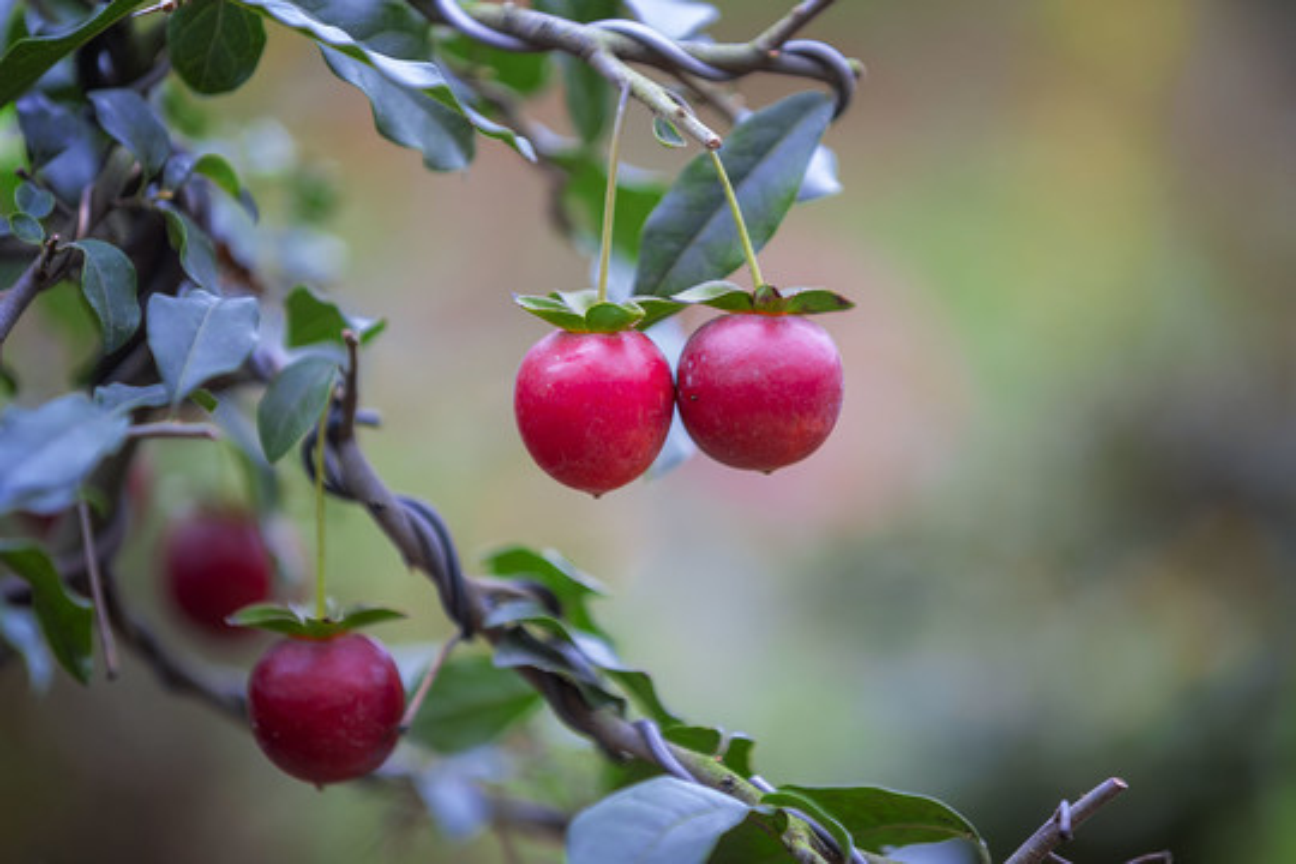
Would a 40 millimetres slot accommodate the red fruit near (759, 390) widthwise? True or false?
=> true
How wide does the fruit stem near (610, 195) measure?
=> 2 millimetres
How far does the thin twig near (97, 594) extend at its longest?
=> 26 millimetres
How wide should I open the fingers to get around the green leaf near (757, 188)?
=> 17 millimetres
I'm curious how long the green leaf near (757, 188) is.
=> 42 millimetres
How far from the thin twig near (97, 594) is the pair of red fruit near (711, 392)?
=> 100 millimetres
